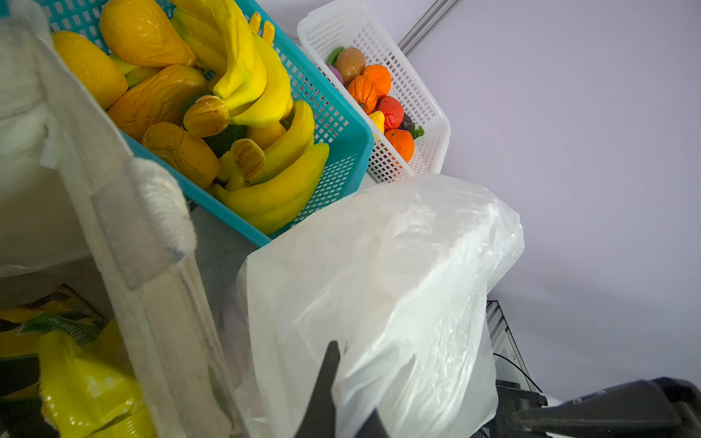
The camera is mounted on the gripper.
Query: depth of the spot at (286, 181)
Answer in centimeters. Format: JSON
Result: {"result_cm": 29.2}
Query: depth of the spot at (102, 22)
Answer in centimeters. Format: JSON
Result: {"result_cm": 24.7}
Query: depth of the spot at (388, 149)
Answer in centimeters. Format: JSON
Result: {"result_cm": 43.0}
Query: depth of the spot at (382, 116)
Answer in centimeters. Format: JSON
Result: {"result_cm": 51.2}
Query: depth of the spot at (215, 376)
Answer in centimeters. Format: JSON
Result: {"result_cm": 8.7}
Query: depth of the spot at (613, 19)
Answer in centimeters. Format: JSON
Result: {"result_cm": 44.2}
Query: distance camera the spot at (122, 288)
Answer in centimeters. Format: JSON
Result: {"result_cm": 10.3}
